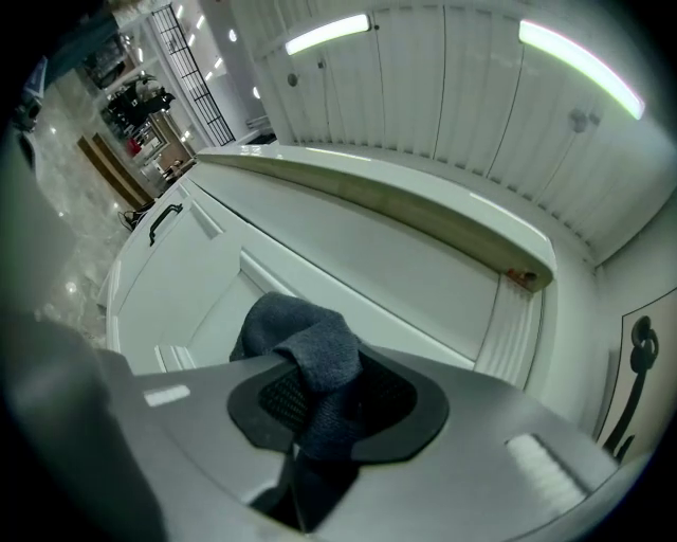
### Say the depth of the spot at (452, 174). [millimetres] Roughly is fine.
1484 millimeters.

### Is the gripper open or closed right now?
It looks closed around something soft and dark.

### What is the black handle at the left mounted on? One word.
Door

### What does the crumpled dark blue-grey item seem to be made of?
It seems to be made of fabric.

